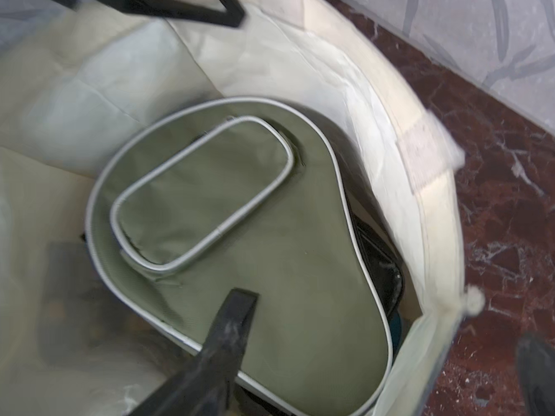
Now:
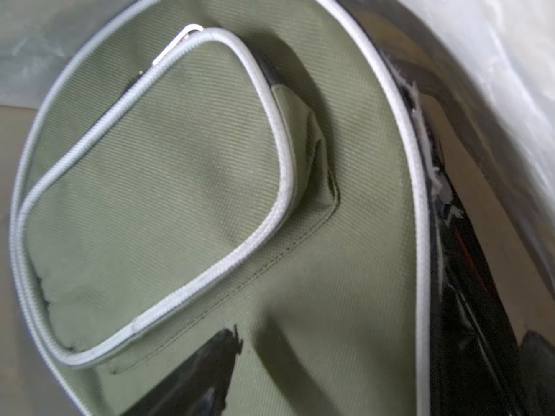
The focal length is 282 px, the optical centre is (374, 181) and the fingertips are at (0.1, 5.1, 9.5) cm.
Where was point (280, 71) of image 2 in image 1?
[281, 128]
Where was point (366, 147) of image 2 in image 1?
[314, 149]
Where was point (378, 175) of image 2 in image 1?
[320, 157]
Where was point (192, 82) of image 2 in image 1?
[235, 135]
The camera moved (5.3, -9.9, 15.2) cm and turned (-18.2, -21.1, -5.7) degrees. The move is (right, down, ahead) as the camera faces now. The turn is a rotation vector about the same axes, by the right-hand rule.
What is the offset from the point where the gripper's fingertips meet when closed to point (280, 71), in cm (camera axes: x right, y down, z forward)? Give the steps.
In image 1: (281, 128)
Lens distortion: small
Corrected for the turn = (281, 128) rotated by (18.2, 21.1, 5.7) degrees = (395, 26)
Disparity in x = 395 - 280 = 115 px
Pixels from centre = 395 - 374 = 21 px
Depth = (focal length * move right - pixels from centre * move ahead) / disparity = (282 * 5.3 - 21 * 15.2) / 115 = (1494.6 - 319.2) / 115 = 1175.4 / 115 = 10.2 cm
Right of the camera ~ -3.4 cm
Down from the camera ~ -3.7 cm
Offset = (right, down, depth) - fingertips = (-3.4, -3.7, 10.2) - (0.1, 5.1, 9.5) = (-3.5, -8.8, 0.7) cm
Would the fingertips close on that exact spot? no
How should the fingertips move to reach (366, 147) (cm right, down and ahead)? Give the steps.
In image 1: (314, 149)
Lens distortion: small
Corrected for the turn = (314, 149) rotated by (18.2, 21.1, 5.7) degrees = (428, 50)
Disparity in y = 50 - 147 = -97 px
Pixels from centre = 50 - 181 = -131 px
Depth = (focal length * move down - pixels from centre * move ahead) / disparity = (282 * (-9.9) - (-131) * 15.2) / (-97) = (-2791.8 - (-1991.2)) / (-97) = -800.6 / (-97) = 8.3 cm
Right of the camera = (x - centre x) * depth / focal length = (366 - 374) * 8.3 / 282 = -0.2 cm
Down from the camera = (y - centre y) * depth / focal length = (147 - 181) * 8.3 / 282 = -1.0 cm
Offset = (right, down, depth) - fingertips = (-0.2, -1.0, 8.3) - (0.1, 5.1, 9.5) = (-0.3, -6.1, -1.2) cm
Would the fingertips close on that exact spot? no
